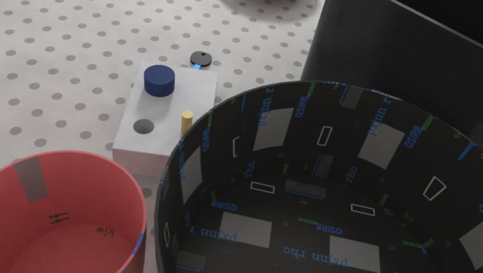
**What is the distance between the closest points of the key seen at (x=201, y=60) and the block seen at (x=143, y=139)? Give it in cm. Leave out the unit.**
1

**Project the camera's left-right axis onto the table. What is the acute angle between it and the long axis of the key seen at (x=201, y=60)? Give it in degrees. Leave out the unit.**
75

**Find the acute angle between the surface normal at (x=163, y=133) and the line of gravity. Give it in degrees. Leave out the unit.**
0

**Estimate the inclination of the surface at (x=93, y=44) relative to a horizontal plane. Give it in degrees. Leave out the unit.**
0

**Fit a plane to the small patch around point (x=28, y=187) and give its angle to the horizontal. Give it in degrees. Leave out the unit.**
87

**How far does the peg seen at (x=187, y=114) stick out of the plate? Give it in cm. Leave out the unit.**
2

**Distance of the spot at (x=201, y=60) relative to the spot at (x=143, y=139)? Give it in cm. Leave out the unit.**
13

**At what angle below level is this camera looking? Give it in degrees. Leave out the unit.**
47

